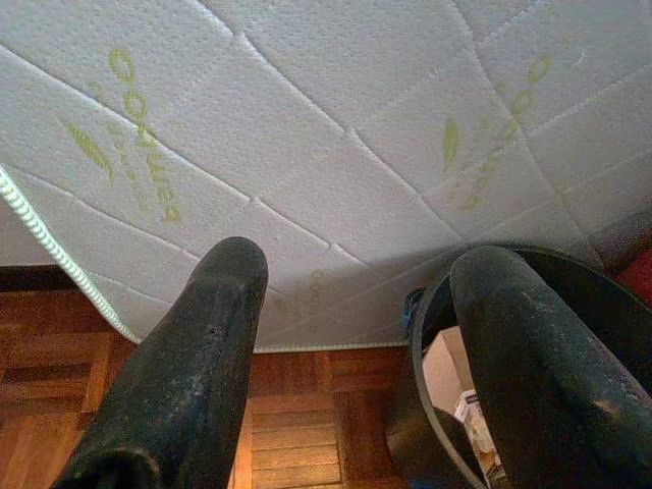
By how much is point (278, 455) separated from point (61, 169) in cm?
47.7

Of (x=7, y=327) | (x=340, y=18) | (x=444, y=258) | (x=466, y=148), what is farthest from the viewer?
(x=7, y=327)

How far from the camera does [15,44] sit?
250mm

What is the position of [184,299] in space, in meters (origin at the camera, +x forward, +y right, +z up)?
(0.074, -0.026, -0.009)

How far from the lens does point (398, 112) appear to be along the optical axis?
316 mm

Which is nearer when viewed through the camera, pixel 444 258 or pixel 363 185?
pixel 363 185

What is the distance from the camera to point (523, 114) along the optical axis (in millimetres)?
333

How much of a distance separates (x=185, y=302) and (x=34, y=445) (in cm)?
66.8

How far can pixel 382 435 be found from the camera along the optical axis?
2.015ft

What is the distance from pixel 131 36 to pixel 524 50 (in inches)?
10.17

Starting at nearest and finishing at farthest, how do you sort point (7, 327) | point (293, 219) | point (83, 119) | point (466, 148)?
point (83, 119), point (466, 148), point (293, 219), point (7, 327)

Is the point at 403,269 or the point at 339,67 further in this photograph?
the point at 403,269

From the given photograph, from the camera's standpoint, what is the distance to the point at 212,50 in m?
0.262

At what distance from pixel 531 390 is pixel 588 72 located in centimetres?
32.9

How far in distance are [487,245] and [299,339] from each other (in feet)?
1.091

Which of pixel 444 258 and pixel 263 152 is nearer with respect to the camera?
pixel 263 152

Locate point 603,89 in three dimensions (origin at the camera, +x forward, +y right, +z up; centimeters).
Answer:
(32.2, 21.6, 12.4)

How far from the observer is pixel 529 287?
0.254 feet

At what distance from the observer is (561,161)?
1.266 ft

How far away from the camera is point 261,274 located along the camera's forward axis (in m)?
0.097

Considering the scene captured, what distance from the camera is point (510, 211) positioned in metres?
0.441

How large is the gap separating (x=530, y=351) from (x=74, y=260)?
47.2cm

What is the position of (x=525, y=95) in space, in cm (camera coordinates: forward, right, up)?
(31.7, 15.2, 11.7)
